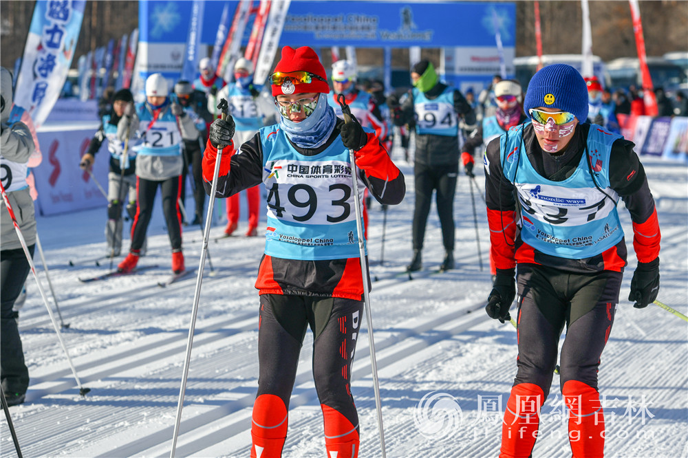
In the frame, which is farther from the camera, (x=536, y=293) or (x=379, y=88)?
(x=379, y=88)

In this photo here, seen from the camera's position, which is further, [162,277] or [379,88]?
[379,88]

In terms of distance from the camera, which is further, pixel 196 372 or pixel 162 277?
pixel 162 277

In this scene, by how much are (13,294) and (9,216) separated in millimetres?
459

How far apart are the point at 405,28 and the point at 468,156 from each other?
127ft

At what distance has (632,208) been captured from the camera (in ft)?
18.5

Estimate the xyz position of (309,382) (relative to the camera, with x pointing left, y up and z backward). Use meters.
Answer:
(0.22, -0.99, -8.78)

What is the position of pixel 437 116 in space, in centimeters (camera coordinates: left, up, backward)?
(-96, 116, -1412)

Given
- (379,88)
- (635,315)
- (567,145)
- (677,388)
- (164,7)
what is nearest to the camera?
(567,145)

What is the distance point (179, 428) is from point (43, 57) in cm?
819

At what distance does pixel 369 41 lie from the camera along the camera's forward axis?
50.7 meters

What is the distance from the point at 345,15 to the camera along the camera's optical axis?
164ft

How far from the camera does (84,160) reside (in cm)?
1412

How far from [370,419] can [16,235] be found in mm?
2352

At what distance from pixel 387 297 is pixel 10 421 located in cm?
687

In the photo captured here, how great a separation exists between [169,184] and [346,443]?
862cm

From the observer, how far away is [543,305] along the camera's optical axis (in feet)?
19.0

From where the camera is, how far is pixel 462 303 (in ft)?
40.7

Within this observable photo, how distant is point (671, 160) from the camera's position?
34594 millimetres

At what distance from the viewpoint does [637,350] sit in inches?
396

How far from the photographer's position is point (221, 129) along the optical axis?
5.60m

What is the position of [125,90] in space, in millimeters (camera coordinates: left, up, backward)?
(2326, 1476, -14586)

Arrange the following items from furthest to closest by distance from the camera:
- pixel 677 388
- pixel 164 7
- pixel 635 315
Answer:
pixel 164 7 > pixel 635 315 > pixel 677 388
